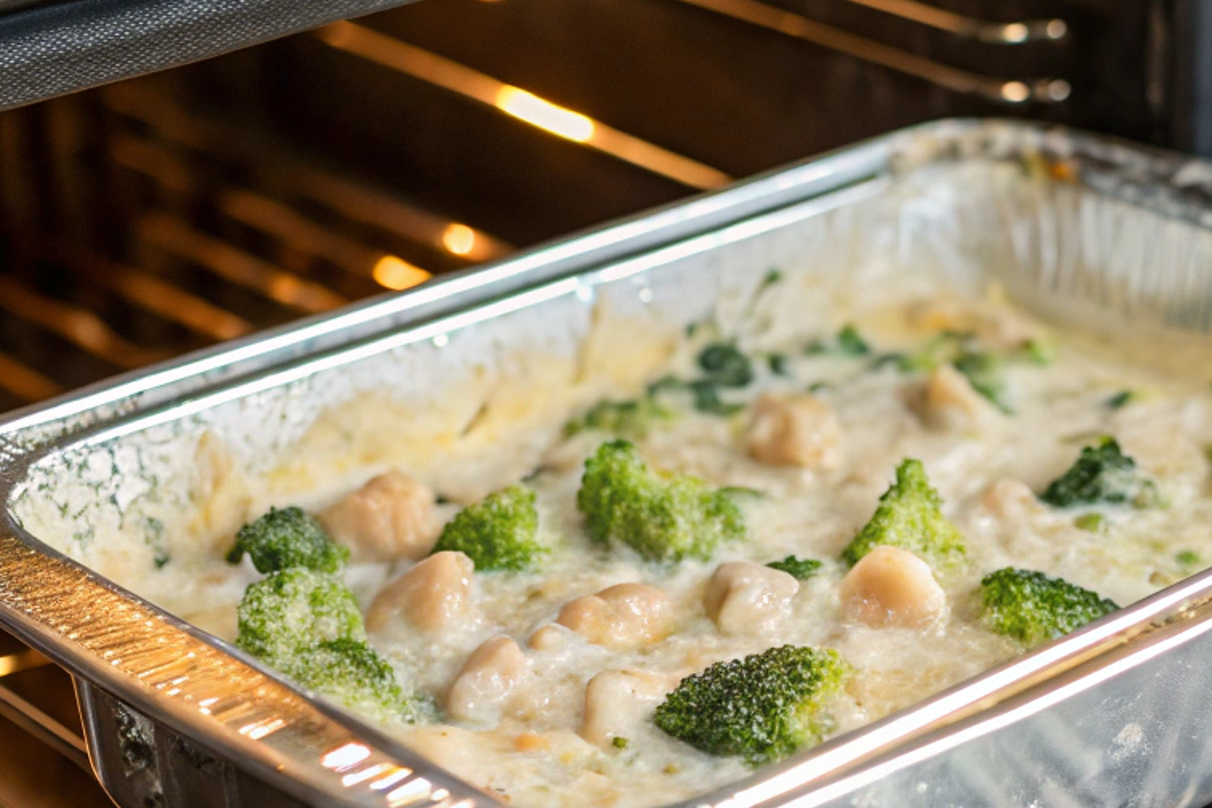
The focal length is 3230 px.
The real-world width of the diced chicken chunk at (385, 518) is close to 1 inch.
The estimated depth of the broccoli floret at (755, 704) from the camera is 28 inches.
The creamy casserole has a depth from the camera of 34 inches.
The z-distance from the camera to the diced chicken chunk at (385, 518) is 32 inches.
